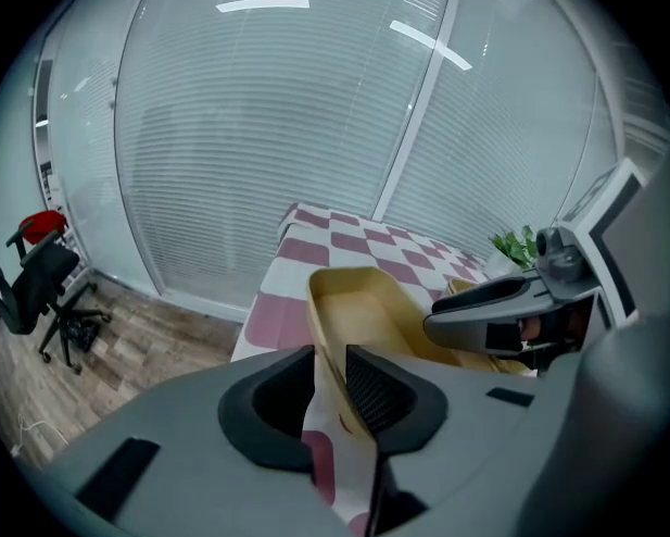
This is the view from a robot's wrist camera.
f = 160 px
<question>Which is farther from the spot the photo was taken from, the surface at (330, 322) or the surface at (253, 279)?</question>
<answer>surface at (253, 279)</answer>
<question>Is distance camera to the surface at (277, 260) smaller than 4 in? Return a boolean.</question>
<answer>false</answer>
<question>Along the viewing direction, how far away is the surface at (307, 117) in inches? Digits only.</question>
<answer>13.3</answer>
<question>Which is at less depth: the surface at (263, 307) or the surface at (323, 167)?</question>
<answer>surface at (263, 307)</answer>
<question>If you stretched a string from the surface at (307, 117) straight to the surface at (323, 167), how long would it be in inches? Digits only.</question>
<answer>5.7</answer>
<question>Camera distance of the surface at (290, 315) in inches? Digits only.</question>
<answer>6.5</answer>
<question>I want to know how far the surface at (330, 322) is from the surface at (263, 307). In inches, please. Digits only.</question>
<answer>2.9</answer>
